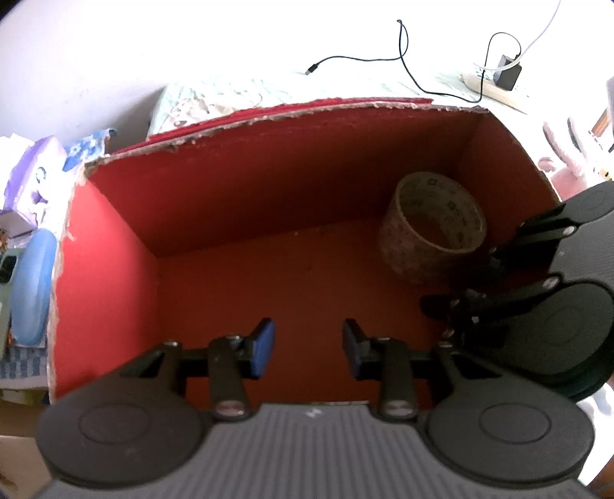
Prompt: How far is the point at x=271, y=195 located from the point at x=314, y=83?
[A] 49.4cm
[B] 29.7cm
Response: B

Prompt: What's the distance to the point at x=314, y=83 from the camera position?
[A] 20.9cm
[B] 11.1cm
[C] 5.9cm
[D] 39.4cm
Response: D

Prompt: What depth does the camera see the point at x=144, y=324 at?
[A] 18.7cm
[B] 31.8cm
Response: A

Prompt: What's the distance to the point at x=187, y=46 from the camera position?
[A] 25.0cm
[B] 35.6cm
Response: B

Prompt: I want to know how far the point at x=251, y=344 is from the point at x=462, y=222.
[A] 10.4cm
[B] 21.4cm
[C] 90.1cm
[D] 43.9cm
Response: B

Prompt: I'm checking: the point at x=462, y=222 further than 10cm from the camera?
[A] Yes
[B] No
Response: A

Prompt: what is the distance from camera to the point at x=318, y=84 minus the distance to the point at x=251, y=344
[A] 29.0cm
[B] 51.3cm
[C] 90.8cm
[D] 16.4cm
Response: A

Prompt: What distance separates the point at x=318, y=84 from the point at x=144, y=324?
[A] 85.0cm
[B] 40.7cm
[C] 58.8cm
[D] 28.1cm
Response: B

